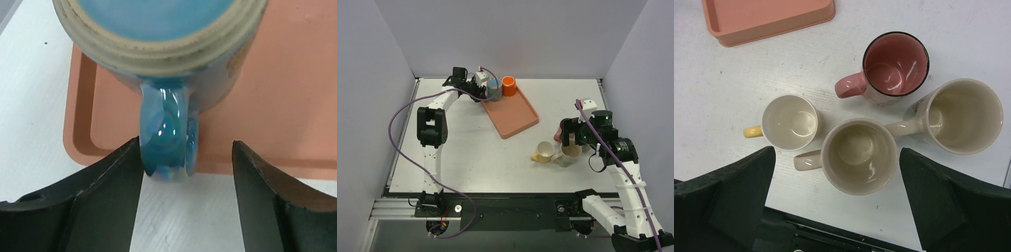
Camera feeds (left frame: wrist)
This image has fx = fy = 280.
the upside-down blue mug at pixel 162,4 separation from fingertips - 77 mm
